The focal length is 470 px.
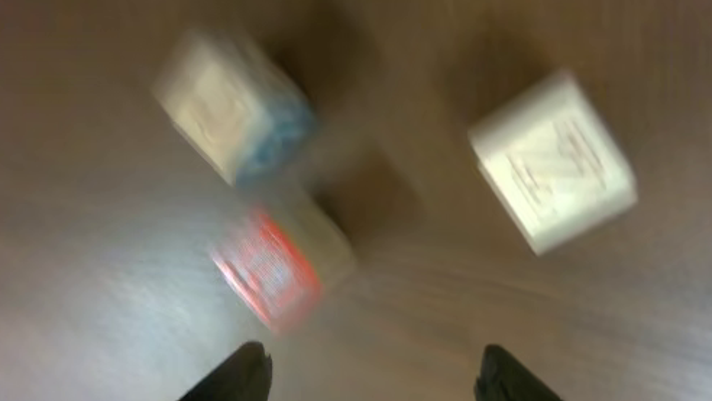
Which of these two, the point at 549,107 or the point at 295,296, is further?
the point at 295,296

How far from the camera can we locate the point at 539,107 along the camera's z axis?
0.115 meters

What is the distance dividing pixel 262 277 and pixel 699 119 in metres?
0.140

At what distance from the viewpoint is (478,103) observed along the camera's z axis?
0.149 metres

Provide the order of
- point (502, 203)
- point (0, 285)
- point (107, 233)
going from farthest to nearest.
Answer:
point (0, 285) > point (107, 233) > point (502, 203)

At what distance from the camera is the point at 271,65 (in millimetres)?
163

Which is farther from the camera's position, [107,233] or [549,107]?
[107,233]

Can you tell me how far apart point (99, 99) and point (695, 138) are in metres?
0.220

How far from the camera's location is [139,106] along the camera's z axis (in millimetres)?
195

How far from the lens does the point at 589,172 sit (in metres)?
0.114

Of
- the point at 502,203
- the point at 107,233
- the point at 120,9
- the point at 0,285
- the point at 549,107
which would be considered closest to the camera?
the point at 549,107

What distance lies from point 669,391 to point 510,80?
0.375 feet

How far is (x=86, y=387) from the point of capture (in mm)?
253

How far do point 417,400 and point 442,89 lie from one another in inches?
4.69

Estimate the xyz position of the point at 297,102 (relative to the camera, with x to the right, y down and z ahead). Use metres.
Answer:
(-0.020, -0.034, 0.162)

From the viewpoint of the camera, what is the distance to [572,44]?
135 mm

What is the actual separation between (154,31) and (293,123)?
0.073m

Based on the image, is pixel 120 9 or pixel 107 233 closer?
pixel 120 9

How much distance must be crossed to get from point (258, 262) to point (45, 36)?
0.144 m

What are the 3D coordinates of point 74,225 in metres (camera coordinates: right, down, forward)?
(-0.133, 0.012, 0.225)

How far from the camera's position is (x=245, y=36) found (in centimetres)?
17.0

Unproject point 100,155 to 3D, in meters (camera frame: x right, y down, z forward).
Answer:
(-0.112, -0.020, 0.209)

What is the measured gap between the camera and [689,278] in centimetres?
14.0
